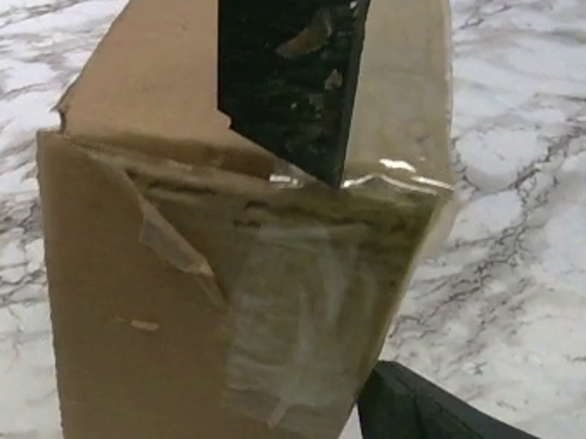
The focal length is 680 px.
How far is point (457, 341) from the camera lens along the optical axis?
32.5cm

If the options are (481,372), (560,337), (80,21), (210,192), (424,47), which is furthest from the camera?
(80,21)

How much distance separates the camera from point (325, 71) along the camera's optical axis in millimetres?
89

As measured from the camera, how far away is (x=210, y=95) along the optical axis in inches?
4.36

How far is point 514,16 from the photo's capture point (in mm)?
610

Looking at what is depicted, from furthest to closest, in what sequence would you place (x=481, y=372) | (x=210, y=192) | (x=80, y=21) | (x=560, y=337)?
(x=80, y=21) > (x=560, y=337) > (x=481, y=372) > (x=210, y=192)

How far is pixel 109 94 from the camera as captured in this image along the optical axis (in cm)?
10.8

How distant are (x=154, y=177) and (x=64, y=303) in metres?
0.037

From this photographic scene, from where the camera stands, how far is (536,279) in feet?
1.202

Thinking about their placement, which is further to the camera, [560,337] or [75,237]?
[560,337]

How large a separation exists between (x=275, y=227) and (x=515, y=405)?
235 mm

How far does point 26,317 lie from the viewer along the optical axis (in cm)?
29.5

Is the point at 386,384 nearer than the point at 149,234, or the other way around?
the point at 149,234

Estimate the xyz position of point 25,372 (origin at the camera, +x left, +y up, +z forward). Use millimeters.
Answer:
(114, -65, 273)

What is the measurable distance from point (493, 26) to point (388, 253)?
20.88 inches

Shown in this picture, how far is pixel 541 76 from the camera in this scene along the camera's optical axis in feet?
1.756

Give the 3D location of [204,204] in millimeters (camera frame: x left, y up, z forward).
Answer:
(14, 2, 103)

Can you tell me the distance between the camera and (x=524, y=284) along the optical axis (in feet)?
1.186

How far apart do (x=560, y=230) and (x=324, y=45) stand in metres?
0.345

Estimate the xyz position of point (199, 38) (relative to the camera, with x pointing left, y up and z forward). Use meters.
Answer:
(0.017, 0.032, 0.125)

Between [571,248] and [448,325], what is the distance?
0.330 feet

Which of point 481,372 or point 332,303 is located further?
point 481,372

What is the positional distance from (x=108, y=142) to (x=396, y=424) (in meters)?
0.073
